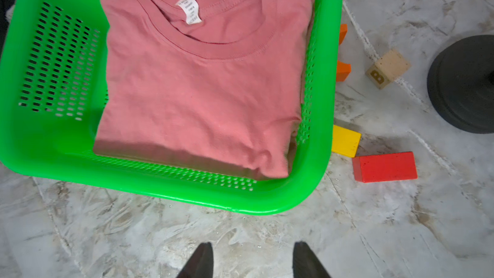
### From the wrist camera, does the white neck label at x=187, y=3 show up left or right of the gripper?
left

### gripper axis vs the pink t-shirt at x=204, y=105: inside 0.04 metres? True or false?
false

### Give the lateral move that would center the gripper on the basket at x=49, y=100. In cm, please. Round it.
left by 27 centimetres

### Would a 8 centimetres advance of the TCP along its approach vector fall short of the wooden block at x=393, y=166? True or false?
true

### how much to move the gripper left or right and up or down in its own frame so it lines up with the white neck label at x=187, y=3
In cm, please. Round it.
left by 8 centimetres / up by 11 centimetres

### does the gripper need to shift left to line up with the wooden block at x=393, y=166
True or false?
false

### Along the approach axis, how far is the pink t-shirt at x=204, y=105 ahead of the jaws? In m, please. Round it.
approx. 0.17 metres

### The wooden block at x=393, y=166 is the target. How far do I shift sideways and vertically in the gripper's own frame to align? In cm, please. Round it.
right by 16 centimetres / down by 4 centimetres

